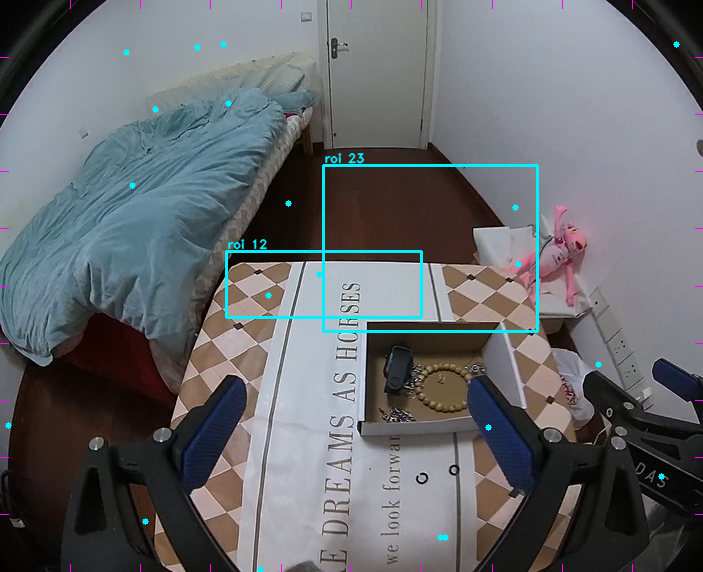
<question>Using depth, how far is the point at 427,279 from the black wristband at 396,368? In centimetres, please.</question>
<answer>21.3 centimetres.</answer>
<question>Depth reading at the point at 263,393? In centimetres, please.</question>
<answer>32.2 centimetres.</answer>
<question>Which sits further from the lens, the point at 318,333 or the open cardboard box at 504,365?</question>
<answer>The point at 318,333.</answer>
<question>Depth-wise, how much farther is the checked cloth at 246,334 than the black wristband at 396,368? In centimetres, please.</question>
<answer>9.4 centimetres.</answer>
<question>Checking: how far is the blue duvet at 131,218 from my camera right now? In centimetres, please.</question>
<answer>35.6 centimetres.</answer>
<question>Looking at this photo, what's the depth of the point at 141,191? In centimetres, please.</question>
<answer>60.6 centimetres.</answer>
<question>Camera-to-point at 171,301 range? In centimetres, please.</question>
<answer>35.9 centimetres.</answer>
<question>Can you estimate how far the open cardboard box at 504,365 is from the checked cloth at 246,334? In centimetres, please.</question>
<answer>36.0 centimetres.</answer>
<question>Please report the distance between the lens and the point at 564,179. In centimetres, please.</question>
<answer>72.4 centimetres.</answer>
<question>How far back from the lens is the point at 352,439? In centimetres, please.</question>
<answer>28.2 centimetres.</answer>
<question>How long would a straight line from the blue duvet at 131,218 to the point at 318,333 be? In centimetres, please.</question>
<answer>39.4 centimetres.</answer>
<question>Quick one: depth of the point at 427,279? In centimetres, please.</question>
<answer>46.0 centimetres.</answer>
